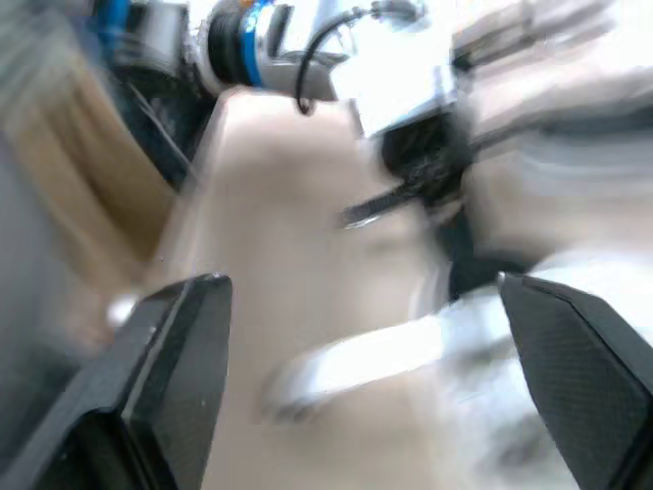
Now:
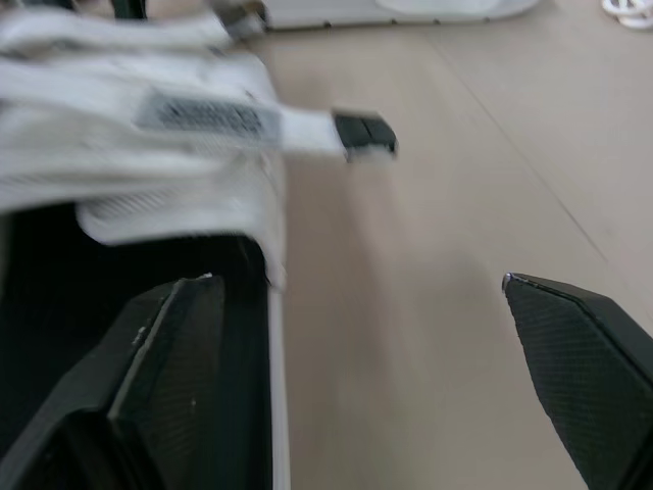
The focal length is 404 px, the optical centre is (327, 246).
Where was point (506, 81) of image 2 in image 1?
out of view
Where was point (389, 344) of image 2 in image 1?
out of view
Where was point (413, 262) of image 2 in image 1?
out of view
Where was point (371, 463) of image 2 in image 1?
out of view
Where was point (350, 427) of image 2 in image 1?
out of view
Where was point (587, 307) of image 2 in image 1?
on the gripper
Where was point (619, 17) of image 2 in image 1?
out of view
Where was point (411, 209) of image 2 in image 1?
out of view
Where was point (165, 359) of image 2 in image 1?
on the gripper
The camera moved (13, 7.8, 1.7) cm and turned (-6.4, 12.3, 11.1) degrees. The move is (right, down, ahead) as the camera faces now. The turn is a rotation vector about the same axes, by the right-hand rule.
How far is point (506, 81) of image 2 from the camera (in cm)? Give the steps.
In image 1: out of view, so can't triangulate
Depth ≈ 26.7 cm
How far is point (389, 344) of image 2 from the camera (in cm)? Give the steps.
In image 1: out of view, so can't triangulate
Depth ≈ 14.8 cm
